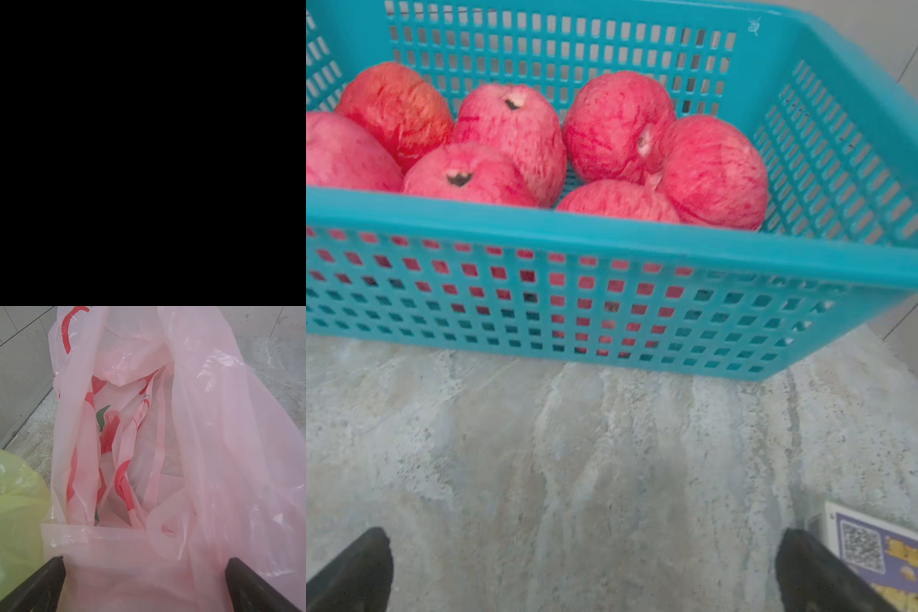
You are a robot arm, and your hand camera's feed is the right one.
### Which way should the end effector shift to line up with the basket at (524, 221), left or right?
A) left
B) right
A

### How far should the fingers shift up or down, in the wrist frame, to be in line with the basket at (524, 221)?
A) down: 0.059 meters
B) up: 0.059 meters
B

### How far in front of the tool tip does the basket at (524, 221) sit along the gripper's axis, ignoring sideways offset?
A) 0.103 meters
B) 0.071 meters
C) 0.034 meters
D) 0.049 meters
D

